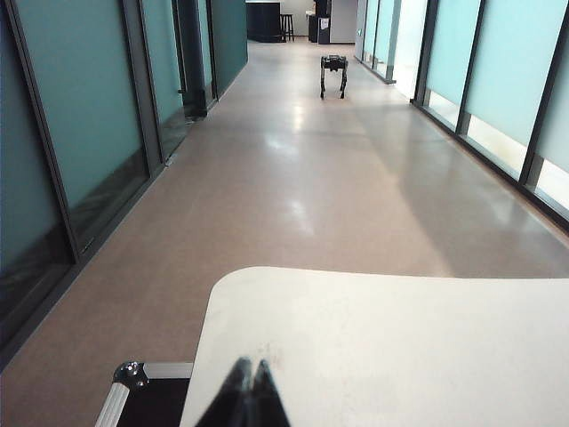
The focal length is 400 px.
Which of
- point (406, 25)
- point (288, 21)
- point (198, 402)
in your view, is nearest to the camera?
point (198, 402)

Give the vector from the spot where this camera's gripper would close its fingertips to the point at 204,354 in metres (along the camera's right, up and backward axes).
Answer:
(-0.061, -0.074, -0.230)

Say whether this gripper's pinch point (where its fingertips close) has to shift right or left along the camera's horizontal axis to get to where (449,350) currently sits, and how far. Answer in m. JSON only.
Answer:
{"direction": "right", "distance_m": 0.138}

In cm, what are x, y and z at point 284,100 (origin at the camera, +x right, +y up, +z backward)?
(-8.0, 114.3, -402.6)

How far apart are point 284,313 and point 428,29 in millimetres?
3757

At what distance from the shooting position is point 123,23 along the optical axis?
2052mm

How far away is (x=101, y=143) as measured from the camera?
1852 mm

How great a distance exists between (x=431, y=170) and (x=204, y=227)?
150.2 centimetres

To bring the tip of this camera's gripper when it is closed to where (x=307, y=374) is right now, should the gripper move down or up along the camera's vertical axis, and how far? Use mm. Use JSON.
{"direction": "down", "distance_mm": 83}

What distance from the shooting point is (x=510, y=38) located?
7.827 feet

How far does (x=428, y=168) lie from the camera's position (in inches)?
101.69

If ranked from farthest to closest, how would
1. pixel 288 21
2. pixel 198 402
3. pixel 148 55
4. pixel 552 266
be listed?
1. pixel 288 21
2. pixel 148 55
3. pixel 552 266
4. pixel 198 402

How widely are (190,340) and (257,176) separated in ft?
4.226

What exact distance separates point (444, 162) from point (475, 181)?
0.306 m

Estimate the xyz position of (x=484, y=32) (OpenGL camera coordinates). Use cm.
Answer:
(126.9, 119.8, -266.7)

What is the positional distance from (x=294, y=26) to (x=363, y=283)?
623.1 centimetres

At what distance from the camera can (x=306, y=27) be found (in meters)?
5.951

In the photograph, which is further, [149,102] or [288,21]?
[288,21]

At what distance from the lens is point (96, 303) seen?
1387 mm

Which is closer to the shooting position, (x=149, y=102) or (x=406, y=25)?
(x=149, y=102)

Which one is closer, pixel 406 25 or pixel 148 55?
pixel 148 55

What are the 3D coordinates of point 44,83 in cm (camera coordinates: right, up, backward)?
(-89.3, 47.3, -145.9)

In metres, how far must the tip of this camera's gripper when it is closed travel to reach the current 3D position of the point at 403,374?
0.248

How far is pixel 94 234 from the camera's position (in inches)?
69.25

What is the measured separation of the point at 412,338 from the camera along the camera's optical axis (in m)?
0.343

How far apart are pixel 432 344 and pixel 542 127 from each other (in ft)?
7.452

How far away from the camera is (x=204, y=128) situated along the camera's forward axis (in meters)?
3.206
